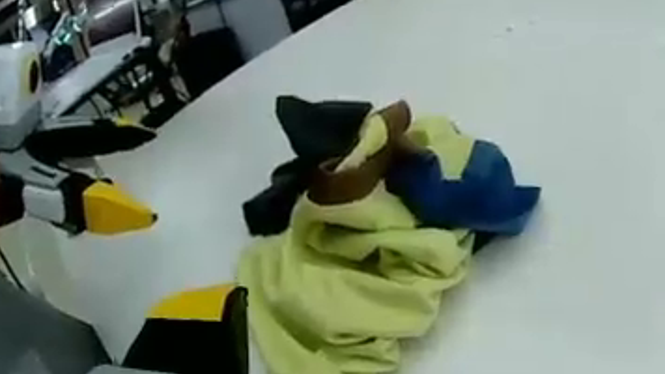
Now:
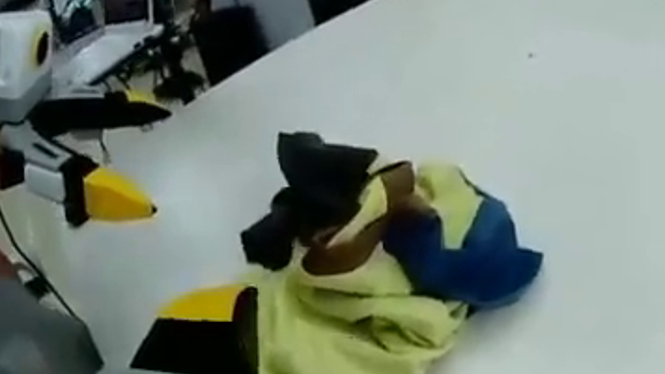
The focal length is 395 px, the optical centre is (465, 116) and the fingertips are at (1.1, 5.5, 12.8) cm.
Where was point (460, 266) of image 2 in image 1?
[461, 196]
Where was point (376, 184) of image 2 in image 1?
[375, 119]
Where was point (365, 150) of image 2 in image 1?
[361, 104]
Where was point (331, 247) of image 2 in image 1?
[338, 174]
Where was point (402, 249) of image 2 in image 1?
[403, 186]
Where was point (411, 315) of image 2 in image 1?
[418, 245]
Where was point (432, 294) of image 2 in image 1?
[437, 225]
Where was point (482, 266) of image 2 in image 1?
[483, 195]
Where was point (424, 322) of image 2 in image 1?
[432, 252]
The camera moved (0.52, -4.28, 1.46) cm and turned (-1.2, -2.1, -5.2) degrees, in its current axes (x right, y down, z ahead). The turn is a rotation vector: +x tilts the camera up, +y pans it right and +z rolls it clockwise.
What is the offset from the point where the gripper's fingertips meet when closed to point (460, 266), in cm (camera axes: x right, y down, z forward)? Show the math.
Match in image 1: (461, 196)
Lens distortion: too large to triangulate
Estimated depth ≈ 20.4 cm
Right of the camera ≈ -0.3 cm
Down from the camera ≈ 8.2 cm
Offset = (right, down, depth) - fingertips = (-0.3, 8.2, 20.4) - (1.1, 5.5, 12.8) = (-1.4, 2.7, 7.6) cm
If I closed now, would that point be between the fingertips? no
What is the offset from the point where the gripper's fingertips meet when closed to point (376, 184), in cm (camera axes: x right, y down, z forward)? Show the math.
Match in image 1: (375, 119)
Lens distortion: small
Without the rotation = (375, 119) rotated by (1.2, 2.1, 5.2) degrees = (391, 103)
Parallax in y = 103 - 184 = -81 px
Pixels from centre = 103 - 116 = -13 px
Depth = (focal length · move down - pixels from centre · move ahead) / parallax = (395 · (-4.28) - (-13) · 1.46) / (-81) = (-1690.6 - (-18.98)) / (-81) = -1671.62 / (-81) = 20.6 cm
Right of the camera ≈ -4.8 cm
Down from the camera ≈ 3.6 cm
Offset = (right, down, depth) - fingertips = (-4.8, 3.6, 20.6) - (1.1, 5.5, 12.8) = (-5.9, -1.9, 7.8) cm
If I closed now, would that point be between the fingertips? no
